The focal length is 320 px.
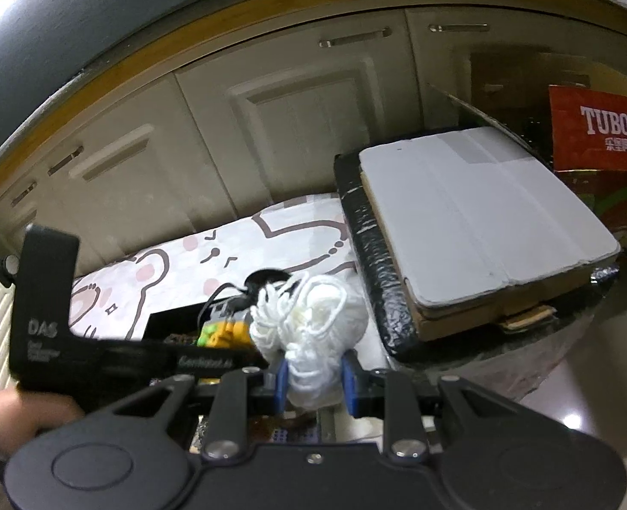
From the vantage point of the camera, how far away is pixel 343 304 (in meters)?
0.123

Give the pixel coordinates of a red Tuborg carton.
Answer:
(602, 129)

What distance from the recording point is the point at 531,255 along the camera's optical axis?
0.193 m

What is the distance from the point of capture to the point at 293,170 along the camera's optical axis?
0.522 m

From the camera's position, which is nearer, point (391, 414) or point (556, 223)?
point (391, 414)

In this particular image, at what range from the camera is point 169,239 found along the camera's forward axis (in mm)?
590

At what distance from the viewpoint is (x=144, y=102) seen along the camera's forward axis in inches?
16.25

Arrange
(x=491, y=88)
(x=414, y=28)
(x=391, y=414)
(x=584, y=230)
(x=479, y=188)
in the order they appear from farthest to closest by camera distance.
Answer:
(x=491, y=88) → (x=414, y=28) → (x=479, y=188) → (x=584, y=230) → (x=391, y=414)

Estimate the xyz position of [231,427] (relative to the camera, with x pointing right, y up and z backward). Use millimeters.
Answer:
(-18, -37, -60)

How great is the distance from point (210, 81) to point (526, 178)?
43.1cm

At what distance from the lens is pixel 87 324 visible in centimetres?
47.2

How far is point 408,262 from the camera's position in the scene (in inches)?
8.83

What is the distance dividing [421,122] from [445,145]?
163 millimetres

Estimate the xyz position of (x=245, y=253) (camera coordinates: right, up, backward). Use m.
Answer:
(-0.104, 0.003, -0.480)

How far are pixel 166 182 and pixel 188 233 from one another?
0.374 feet

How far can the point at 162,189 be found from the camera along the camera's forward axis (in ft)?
1.709

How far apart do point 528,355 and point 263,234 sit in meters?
0.399

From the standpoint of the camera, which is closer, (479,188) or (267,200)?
(479,188)
